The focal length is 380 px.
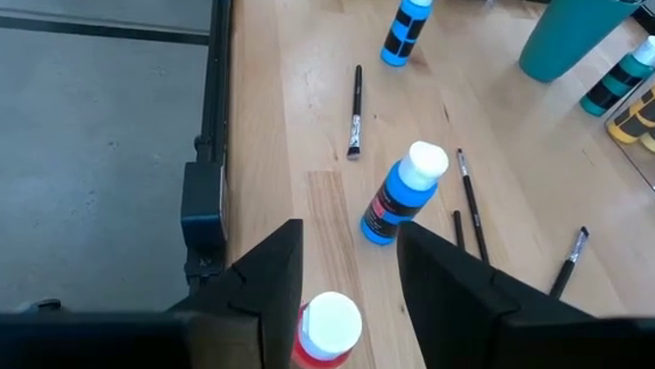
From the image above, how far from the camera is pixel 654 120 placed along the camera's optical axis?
42.9 cm

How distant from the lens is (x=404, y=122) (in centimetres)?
40.3

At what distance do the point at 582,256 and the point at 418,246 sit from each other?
34.5cm

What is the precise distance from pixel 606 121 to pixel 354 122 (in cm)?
33.7

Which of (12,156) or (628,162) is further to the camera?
(12,156)

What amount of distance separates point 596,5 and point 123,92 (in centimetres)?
140.9

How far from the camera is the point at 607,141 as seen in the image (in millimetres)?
462

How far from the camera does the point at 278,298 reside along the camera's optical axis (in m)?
0.07

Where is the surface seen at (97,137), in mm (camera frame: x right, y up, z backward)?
(-762, 154, -1224)

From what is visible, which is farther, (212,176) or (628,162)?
(628,162)

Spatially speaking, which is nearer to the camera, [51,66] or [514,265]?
[514,265]

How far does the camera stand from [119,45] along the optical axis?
1.47 meters

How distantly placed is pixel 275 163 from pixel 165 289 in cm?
83.3

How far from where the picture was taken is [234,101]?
369 mm

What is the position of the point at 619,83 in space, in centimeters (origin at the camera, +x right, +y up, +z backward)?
(34.7, 12.0, -45.0)

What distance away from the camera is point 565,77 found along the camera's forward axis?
526 millimetres

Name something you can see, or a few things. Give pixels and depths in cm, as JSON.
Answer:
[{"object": "red bottle", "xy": [324, 328], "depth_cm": 17.0}]

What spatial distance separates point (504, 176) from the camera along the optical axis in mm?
391
